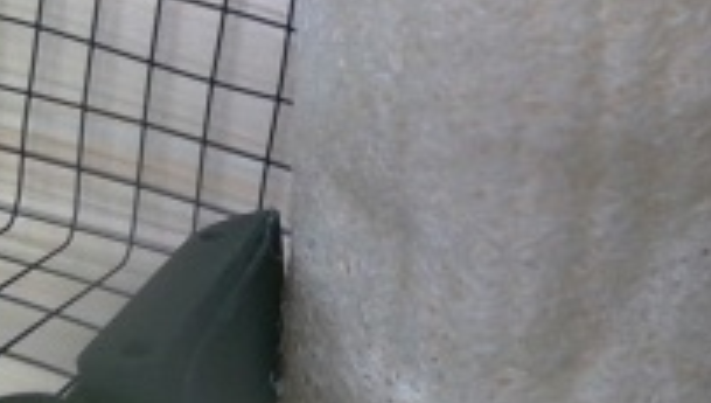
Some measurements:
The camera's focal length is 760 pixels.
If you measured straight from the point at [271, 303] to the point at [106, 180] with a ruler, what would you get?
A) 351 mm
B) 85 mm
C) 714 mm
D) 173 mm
B) 85 mm
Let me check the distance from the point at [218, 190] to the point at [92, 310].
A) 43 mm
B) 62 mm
A) 43 mm
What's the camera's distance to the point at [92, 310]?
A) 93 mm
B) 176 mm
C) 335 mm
B) 176 mm
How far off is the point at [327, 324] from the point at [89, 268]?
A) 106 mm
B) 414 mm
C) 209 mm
A) 106 mm
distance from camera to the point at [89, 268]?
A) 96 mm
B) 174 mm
B) 174 mm
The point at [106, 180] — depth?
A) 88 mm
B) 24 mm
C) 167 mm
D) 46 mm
C) 167 mm
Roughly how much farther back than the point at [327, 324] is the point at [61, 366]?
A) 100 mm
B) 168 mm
A) 100 mm
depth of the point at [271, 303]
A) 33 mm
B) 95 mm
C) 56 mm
B) 95 mm
